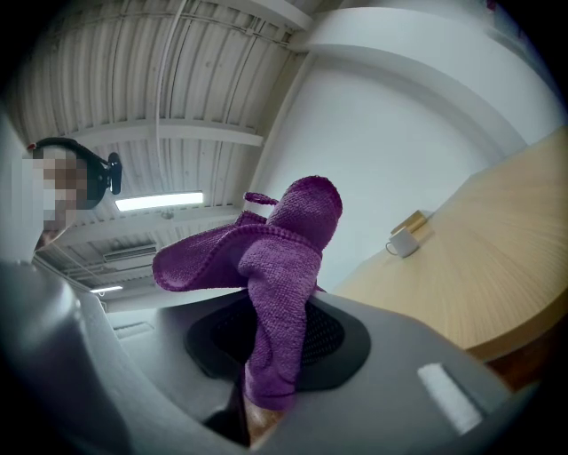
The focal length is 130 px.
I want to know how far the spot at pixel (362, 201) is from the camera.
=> The spot at pixel (362, 201) appears at a camera distance of 0.996 m.
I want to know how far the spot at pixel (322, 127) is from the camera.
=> The spot at pixel (322, 127) appears at a camera distance of 1.139 m.
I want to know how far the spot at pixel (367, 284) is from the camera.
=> The spot at pixel (367, 284) appears at a camera distance of 0.419 m.
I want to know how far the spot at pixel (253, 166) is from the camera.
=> The spot at pixel (253, 166) appears at a camera distance of 2.075 m.
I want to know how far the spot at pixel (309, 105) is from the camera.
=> The spot at pixel (309, 105) appears at a camera distance of 1.185 m.
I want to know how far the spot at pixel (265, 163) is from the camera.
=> The spot at pixel (265, 163) appears at a camera distance of 2.002 m.
